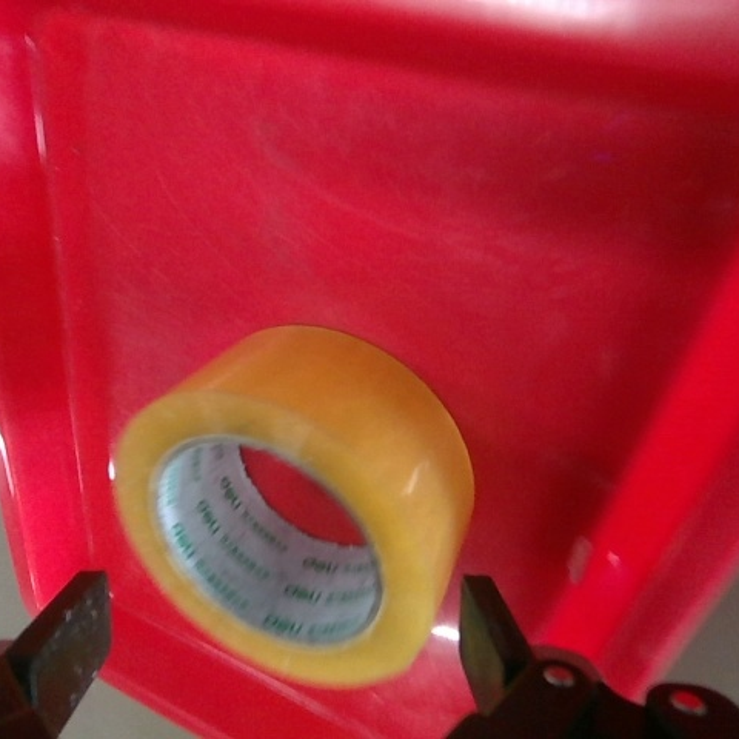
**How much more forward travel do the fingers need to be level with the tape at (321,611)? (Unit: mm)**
39

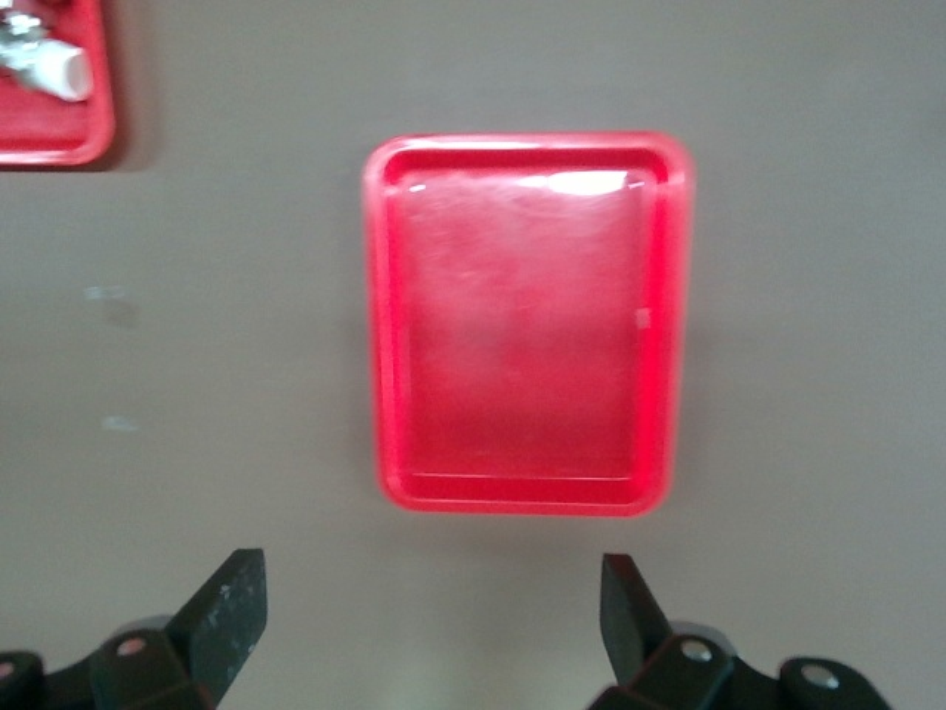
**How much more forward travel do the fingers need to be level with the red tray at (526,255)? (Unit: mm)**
355

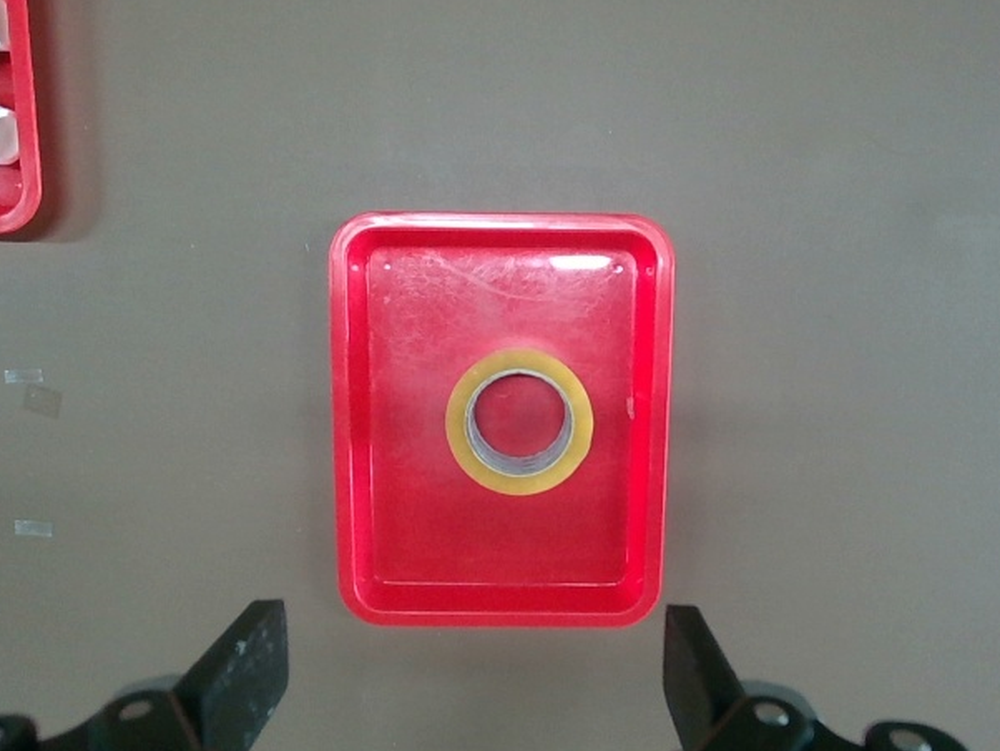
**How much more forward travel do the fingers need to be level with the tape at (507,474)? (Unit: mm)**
326

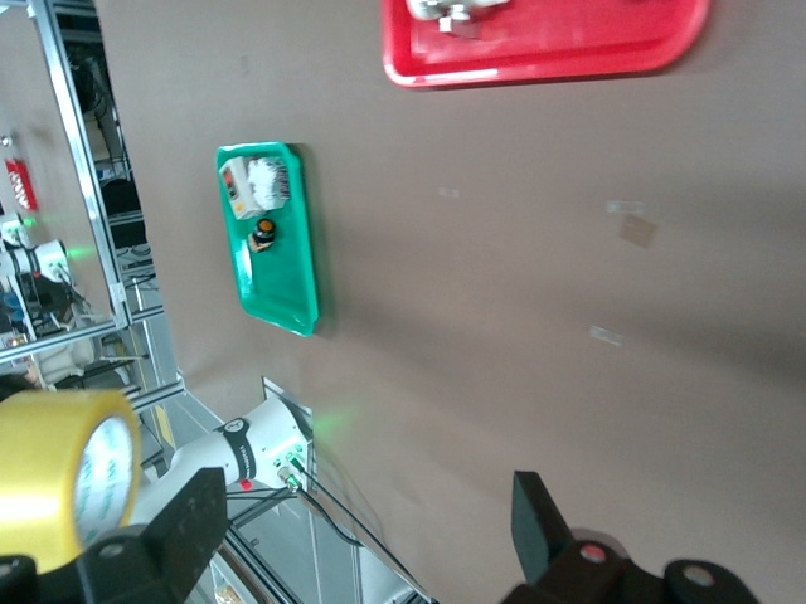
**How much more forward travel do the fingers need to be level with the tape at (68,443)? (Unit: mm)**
106

